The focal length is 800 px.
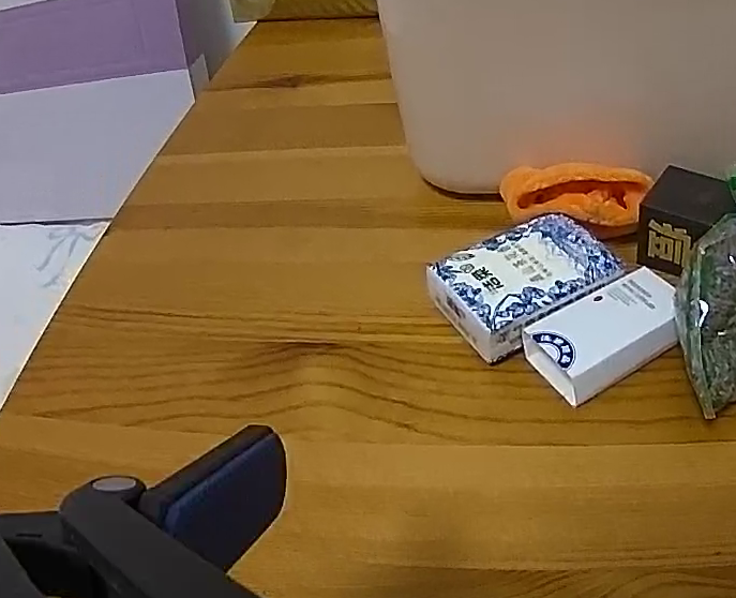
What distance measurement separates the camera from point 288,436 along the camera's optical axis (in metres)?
0.287

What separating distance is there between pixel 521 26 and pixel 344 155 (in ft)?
0.479

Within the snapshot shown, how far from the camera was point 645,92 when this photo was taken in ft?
1.014

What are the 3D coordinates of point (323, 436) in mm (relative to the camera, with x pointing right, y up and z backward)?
(-17, -49, -285)

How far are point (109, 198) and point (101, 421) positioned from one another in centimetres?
60.0

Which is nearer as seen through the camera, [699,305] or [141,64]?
[699,305]

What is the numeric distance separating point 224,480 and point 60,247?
0.800 meters

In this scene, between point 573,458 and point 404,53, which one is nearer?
point 573,458

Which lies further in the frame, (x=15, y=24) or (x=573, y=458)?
(x=15, y=24)

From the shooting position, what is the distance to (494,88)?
324 mm

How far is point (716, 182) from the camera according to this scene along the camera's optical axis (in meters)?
0.301

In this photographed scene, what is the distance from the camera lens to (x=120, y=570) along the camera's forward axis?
0.271ft

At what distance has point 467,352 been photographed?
0.301 meters

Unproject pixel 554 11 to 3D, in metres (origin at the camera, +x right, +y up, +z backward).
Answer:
(0.070, 0.112, -0.291)

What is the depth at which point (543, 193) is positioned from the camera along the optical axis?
0.335 meters

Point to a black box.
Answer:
(679, 221)

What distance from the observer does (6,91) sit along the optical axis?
80.2cm

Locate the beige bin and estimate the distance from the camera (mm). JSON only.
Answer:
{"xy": [679, 28], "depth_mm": 284}

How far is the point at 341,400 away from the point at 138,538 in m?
0.207

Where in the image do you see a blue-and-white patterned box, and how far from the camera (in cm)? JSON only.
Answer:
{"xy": [524, 280], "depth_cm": 29.3}

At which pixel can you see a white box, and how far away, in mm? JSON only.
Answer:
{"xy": [604, 333], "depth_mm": 275}
